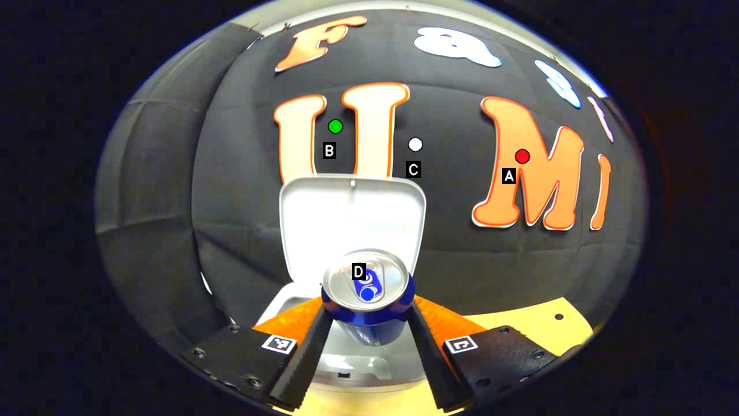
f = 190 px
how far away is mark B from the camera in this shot ~0.340 meters.
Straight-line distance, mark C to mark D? ~0.300 meters.
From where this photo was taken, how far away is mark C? ~0.311 meters.
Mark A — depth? ~0.250 meters.
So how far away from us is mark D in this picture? ~0.102 meters.
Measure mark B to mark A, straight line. ~0.384 meters.
